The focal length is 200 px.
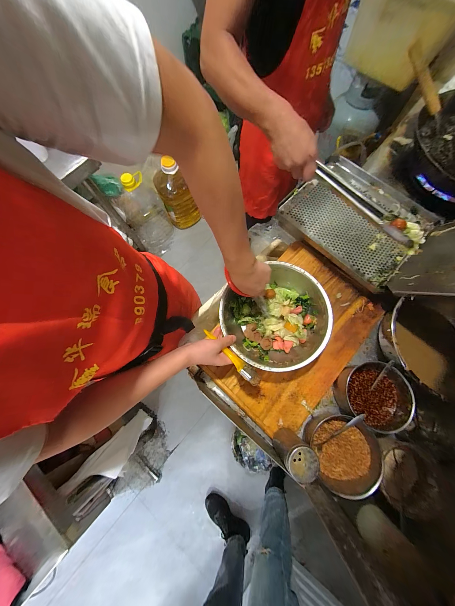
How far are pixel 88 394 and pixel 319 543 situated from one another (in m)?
1.37

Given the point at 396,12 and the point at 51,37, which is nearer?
the point at 51,37

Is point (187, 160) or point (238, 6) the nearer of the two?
point (187, 160)

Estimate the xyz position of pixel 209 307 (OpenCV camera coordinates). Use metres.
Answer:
(-0.069, 0.017, 0.770)

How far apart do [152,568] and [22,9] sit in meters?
1.80

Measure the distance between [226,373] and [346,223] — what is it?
566 mm

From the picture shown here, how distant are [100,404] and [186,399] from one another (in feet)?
3.27

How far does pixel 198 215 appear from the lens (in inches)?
57.53

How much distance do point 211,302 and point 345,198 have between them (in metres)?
0.50

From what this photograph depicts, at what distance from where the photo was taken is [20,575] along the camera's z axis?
1.488 feet

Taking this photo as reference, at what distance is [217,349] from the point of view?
437 millimetres

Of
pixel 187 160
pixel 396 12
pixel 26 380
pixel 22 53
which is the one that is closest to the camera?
pixel 22 53

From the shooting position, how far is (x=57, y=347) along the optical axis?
0.23m

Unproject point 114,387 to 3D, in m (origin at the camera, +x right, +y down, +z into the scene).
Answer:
(-0.201, 0.150, 0.358)

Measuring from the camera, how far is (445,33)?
2.483ft

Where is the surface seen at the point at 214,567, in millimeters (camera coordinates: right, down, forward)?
(-63, 1279, 976)

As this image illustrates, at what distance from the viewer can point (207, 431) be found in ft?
3.82

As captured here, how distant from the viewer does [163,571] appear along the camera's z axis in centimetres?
100.7

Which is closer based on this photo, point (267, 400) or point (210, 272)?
point (267, 400)

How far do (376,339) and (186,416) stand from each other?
109.0 cm

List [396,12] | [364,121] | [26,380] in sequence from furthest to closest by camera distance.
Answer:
[364,121] → [396,12] → [26,380]

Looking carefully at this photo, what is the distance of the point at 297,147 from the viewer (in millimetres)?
388

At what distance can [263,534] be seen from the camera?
28.69 inches
